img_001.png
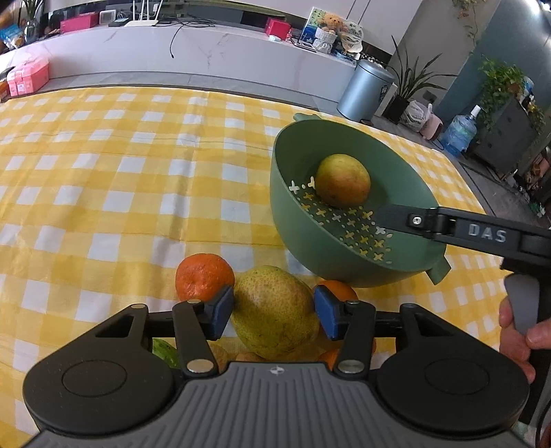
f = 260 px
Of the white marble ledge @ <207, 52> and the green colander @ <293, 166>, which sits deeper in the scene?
the white marble ledge

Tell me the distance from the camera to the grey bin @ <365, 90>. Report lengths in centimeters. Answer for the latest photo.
approximately 135.0 cm

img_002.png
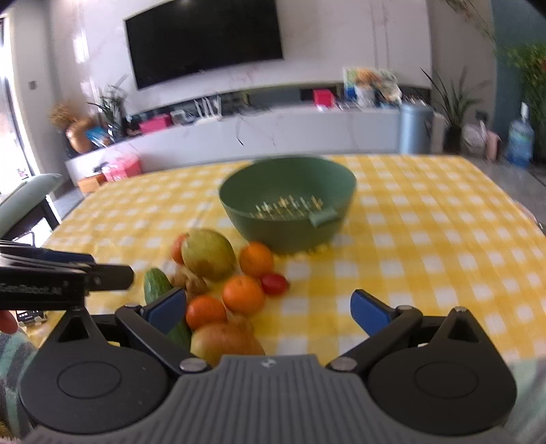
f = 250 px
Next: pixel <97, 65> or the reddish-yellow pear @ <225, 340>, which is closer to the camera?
the reddish-yellow pear @ <225, 340>

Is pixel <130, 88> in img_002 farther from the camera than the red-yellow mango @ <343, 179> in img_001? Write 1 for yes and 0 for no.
1

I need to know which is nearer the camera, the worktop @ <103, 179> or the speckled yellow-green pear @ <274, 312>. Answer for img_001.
the speckled yellow-green pear

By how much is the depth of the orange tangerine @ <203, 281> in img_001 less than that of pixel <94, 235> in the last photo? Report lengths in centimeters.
31.1 cm

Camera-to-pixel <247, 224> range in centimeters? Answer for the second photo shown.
approximately 32.2 cm

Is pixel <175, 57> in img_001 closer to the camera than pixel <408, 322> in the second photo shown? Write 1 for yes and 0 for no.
0

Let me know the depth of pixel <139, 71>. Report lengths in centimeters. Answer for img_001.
approximately 118.8 cm

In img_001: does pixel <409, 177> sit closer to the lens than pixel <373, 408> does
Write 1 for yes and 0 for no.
0

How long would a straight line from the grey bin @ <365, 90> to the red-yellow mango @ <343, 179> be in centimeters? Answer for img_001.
approximately 143.1 cm

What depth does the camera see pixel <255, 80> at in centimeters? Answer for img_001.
approximately 143.2 cm

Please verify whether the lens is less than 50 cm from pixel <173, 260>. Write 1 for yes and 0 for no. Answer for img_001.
1

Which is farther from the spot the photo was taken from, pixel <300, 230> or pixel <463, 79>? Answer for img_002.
pixel <463, 79>

